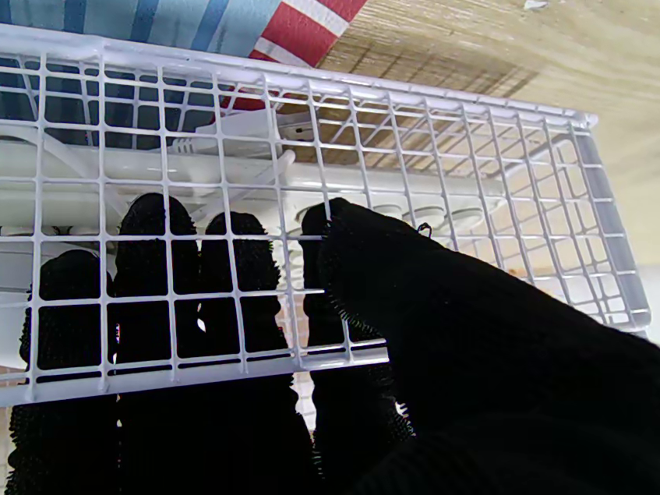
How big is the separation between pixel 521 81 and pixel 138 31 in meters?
0.146

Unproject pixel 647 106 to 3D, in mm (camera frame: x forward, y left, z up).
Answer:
(222, -152, 68)

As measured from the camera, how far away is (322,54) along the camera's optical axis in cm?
14.5

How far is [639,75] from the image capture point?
0.193 meters

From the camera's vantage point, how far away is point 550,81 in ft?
0.610

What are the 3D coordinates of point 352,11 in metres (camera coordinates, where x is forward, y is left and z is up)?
(0.129, -0.006, 0.070)

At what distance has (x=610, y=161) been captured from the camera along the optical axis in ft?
0.942

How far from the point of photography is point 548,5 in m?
0.142

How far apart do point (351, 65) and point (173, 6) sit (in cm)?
6.3

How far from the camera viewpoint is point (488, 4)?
0.136 meters

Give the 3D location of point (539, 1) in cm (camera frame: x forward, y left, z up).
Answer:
(13.9, -6.4, 7.6)

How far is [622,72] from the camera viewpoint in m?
0.188

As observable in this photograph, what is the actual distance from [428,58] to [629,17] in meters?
0.067

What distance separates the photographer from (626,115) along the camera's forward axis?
22.7cm

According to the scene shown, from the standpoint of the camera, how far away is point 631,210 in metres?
0.414
